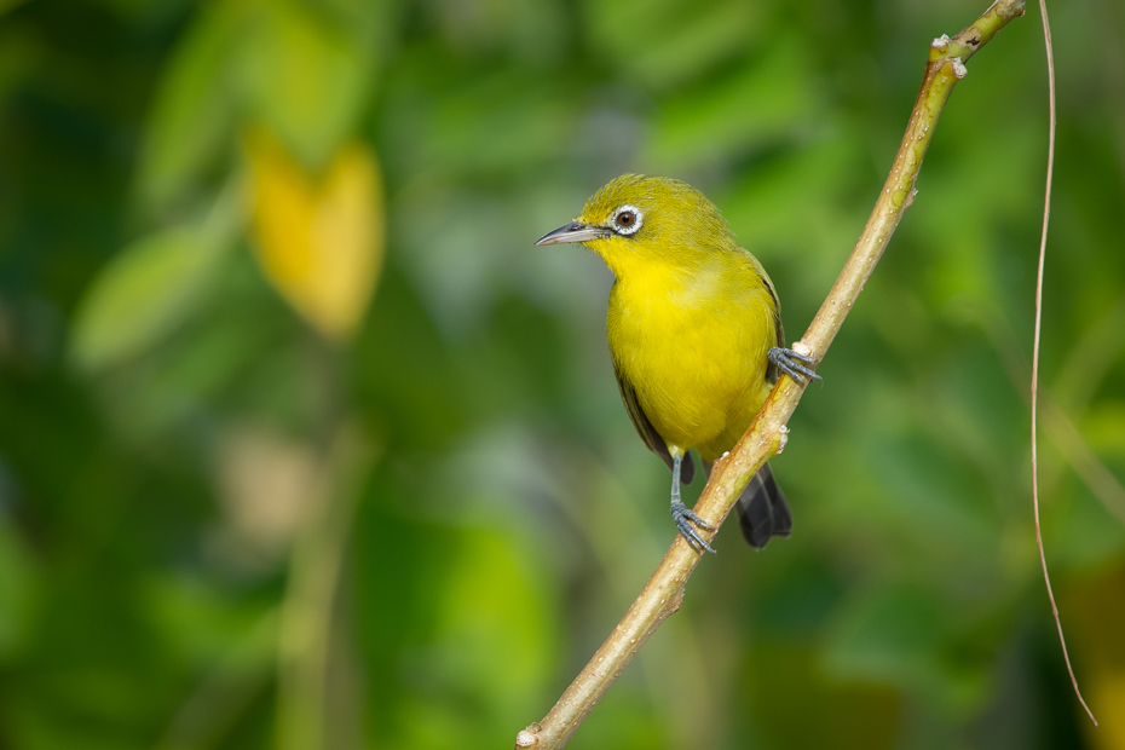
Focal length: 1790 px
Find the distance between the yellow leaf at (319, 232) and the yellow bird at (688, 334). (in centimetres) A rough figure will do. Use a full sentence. Between the yellow leaf at (319, 232) and the yellow bird at (688, 334), the distance is 10 centimetres.
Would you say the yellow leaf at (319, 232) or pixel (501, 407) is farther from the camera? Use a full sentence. Between the yellow leaf at (319, 232) and pixel (501, 407), the more distant from the lens is pixel (501, 407).
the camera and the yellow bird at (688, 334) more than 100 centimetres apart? no
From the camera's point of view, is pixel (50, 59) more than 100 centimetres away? no
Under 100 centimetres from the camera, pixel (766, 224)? yes
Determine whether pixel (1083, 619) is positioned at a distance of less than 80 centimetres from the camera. yes
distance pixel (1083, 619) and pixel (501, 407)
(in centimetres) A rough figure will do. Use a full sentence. Between pixel (1083, 619) and pixel (501, 407), the distance is 21 centimetres.
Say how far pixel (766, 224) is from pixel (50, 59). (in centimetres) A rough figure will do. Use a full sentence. The segment joining pixel (766, 224) and pixel (50, 59) has a length of 26 centimetres.
